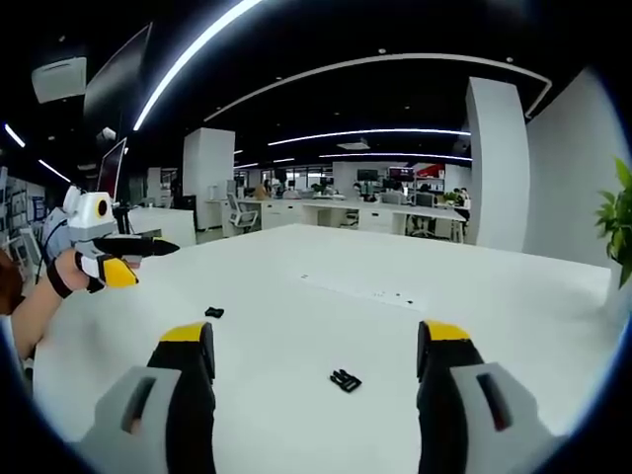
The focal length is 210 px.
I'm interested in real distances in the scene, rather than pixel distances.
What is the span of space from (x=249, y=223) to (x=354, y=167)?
2820 millimetres

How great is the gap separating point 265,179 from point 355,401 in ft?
17.79

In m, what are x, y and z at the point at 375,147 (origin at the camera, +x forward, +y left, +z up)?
(4.840, -1.550, 2.303)

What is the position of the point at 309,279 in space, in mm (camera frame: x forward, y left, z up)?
(433, 12, -90)

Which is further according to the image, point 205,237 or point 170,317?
point 205,237

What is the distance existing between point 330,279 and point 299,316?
0.15m

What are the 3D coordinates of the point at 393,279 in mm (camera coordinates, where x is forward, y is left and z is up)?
(425, -170, -93)

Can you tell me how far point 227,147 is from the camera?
4429 millimetres

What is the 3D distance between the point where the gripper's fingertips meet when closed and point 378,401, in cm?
11.4

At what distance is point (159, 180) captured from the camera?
424.6 centimetres

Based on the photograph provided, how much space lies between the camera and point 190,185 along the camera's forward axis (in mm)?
4198

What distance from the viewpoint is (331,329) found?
0.27 meters

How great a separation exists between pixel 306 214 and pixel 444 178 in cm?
389.7

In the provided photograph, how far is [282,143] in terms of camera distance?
4.87 metres

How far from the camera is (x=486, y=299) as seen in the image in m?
0.30

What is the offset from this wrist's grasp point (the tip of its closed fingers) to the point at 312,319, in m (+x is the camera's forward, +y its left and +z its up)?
(0.166, 0.015, -0.067)

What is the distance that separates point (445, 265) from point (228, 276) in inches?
22.46

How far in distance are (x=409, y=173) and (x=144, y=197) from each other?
22.149 feet

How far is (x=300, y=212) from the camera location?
112.63 inches

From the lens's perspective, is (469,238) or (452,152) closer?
(469,238)

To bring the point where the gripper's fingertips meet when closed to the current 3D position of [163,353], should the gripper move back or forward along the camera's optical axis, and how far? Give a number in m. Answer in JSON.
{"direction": "back", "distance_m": 0.066}

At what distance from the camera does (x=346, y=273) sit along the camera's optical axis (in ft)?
1.55

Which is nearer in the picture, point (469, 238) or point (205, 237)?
point (469, 238)

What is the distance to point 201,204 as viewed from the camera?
413.1 centimetres

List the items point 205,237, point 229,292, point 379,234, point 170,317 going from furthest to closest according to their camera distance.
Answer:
1. point 205,237
2. point 379,234
3. point 229,292
4. point 170,317

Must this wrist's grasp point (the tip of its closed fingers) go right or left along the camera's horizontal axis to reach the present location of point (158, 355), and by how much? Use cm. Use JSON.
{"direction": "left", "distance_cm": 7.8}

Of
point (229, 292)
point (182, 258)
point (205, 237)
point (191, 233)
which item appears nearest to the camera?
point (229, 292)
